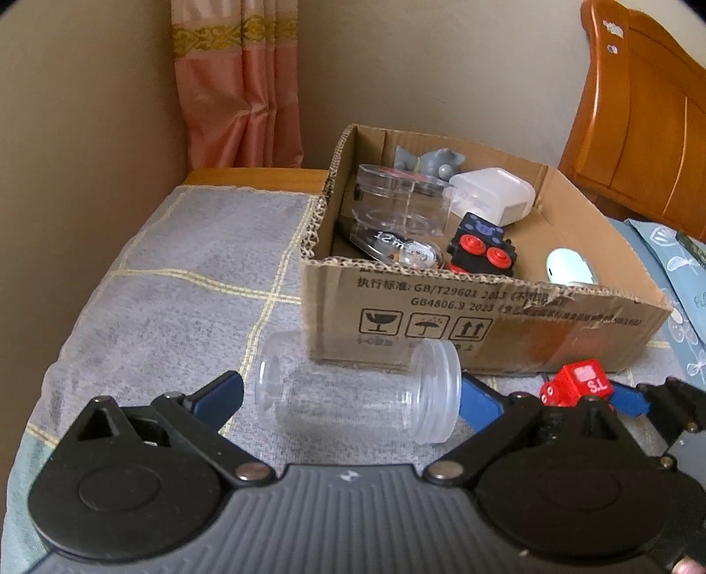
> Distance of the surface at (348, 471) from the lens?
The depth of the surface at (348, 471) is 6.0 centimetres.
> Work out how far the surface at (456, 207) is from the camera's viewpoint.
The distance between the camera and the surface at (456, 207) comes out to 30.6 centimetres.
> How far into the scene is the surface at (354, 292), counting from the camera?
From the lens, the surface at (354, 292) is about 14.9 centimetres away.
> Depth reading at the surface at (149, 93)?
The surface at (149, 93) appears at a camera distance of 42.3 centimetres.
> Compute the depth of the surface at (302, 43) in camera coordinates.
Relative to the camera, the surface at (302, 43) sits at a depth of 65.3 centimetres.
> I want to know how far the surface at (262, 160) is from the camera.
The camera sees the surface at (262, 160) at a depth of 58.6 centimetres.
